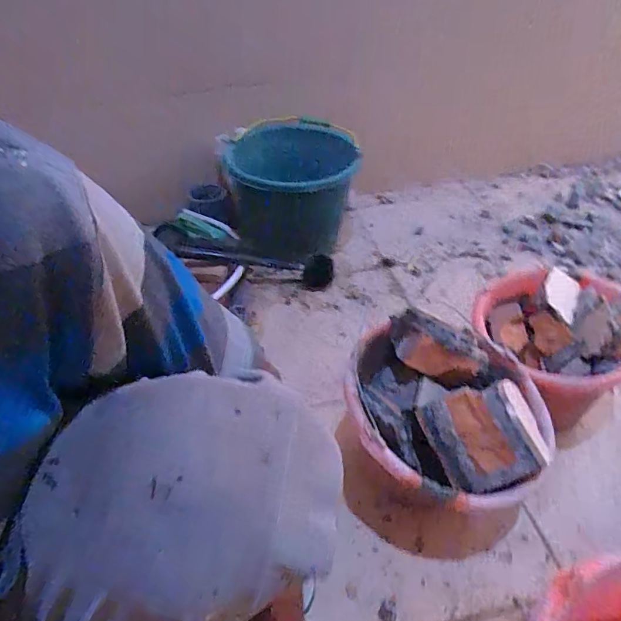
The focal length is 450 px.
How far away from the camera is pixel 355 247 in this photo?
105.4 cm

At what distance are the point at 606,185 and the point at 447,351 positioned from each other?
0.944 meters

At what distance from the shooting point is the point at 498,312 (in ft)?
2.255

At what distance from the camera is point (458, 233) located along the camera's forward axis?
108.7 cm

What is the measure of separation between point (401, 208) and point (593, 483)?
75.5 cm

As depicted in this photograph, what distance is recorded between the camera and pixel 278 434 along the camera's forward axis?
0.206 metres

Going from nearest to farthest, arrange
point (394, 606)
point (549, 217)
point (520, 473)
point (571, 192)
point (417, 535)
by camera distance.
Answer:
point (520, 473) < point (394, 606) < point (417, 535) < point (549, 217) < point (571, 192)

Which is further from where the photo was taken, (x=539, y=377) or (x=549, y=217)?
(x=549, y=217)

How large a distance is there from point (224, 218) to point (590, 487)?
2.756ft

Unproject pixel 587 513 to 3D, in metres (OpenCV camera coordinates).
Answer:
(0.374, 0.274, 0.609)

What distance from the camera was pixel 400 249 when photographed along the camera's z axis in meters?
1.052

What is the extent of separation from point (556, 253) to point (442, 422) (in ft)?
2.218

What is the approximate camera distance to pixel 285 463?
0.649 feet

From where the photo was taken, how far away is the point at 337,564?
22.04 inches

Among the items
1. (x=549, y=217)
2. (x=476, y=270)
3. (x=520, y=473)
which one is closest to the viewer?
(x=520, y=473)

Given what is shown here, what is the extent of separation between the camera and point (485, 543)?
57.3cm

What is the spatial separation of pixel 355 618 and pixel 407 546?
0.347ft

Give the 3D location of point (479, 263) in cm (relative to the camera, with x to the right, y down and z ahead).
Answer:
(37.8, -10.6, 101.4)

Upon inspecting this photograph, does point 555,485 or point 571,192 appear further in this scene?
point 571,192

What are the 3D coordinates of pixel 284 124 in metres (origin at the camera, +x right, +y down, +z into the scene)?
(-0.057, -0.409, 0.994)

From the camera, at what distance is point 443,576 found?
1.824 ft

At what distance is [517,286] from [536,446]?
329 millimetres

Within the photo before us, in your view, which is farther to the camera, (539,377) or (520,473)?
(539,377)
